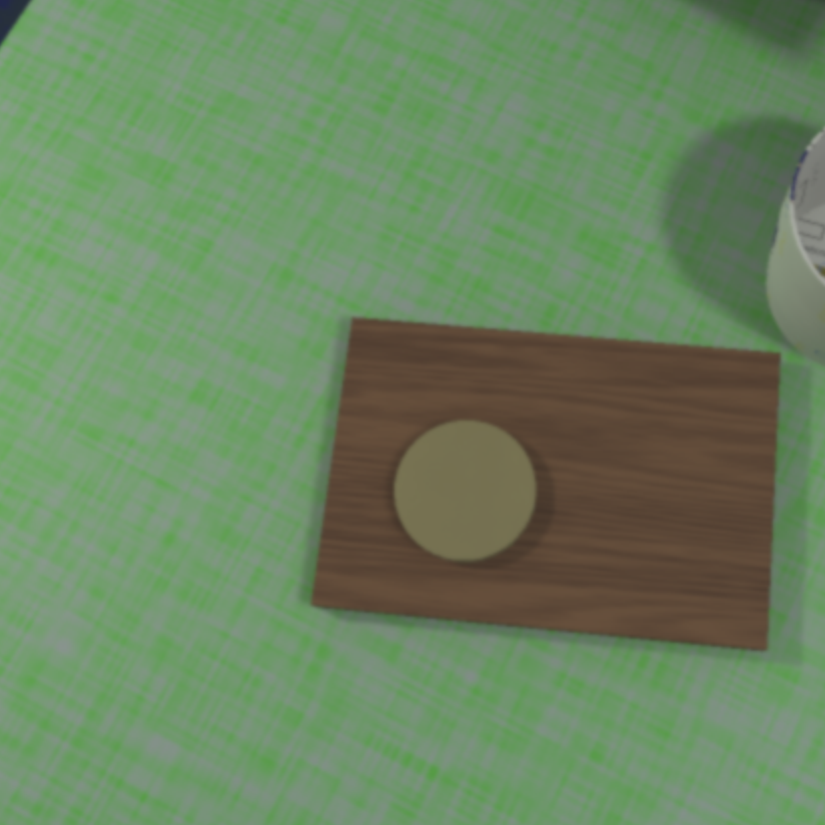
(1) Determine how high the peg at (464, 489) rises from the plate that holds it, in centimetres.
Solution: Approx. 0.6 cm
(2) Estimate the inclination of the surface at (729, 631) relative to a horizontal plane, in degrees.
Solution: Approx. 0 degrees
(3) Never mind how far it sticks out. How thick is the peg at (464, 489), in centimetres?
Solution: Approx. 4.9 cm
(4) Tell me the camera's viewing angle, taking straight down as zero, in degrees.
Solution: Approx. 16 degrees
